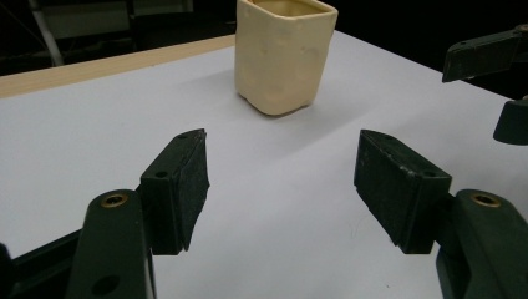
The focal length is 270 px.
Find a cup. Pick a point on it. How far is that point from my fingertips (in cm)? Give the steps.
Where the fingertips would meet: pixel (288, 154), depth: about 11.2 cm
Cup: pixel (284, 28), depth: about 23.7 cm
Forward = object depth - fingertip depth = 23.7 - 11.2 = 12.5 cm
Right of the fingertips: about 0.8 cm
Down from the fingertips: about -10.9 cm
Straight-line distance = sqrt(forward^2 + right^2 + down^2) = sqrt(12.5^2 + 0.8^2 + (-10.9)^2) = 16.6 cm
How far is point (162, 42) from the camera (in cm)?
97.6
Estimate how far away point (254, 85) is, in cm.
29.1
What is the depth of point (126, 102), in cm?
30.5
